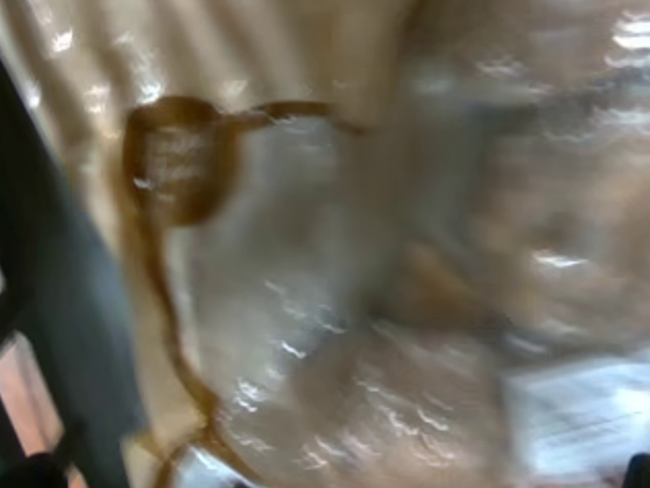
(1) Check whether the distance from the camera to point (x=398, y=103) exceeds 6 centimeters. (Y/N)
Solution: Y.
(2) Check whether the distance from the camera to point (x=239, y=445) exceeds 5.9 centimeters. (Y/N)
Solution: Y.
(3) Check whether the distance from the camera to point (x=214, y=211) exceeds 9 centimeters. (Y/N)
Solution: Y.
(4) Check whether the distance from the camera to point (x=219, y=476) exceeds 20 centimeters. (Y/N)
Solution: N.
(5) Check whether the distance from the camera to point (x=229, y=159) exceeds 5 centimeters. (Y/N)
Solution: Y.
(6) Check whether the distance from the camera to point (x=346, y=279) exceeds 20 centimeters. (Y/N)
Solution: N.
